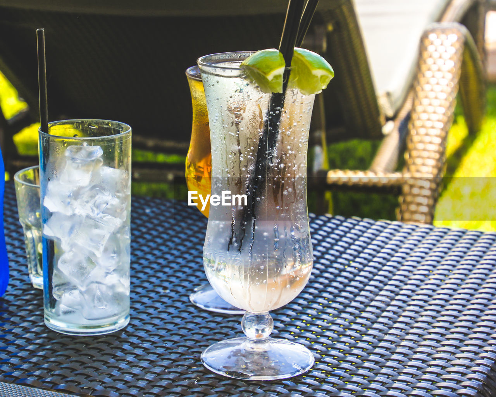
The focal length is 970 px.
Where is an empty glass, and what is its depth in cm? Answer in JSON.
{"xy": [31, 220], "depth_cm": 74.3}
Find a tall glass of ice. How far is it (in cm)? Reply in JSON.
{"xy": [85, 225], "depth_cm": 67.0}
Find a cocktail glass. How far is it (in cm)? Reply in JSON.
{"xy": [257, 233], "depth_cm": 63.4}
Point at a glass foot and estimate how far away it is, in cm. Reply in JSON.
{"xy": [258, 359], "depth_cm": 65.3}
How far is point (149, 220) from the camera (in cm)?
90.0
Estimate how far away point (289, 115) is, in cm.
62.0
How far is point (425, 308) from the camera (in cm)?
74.1
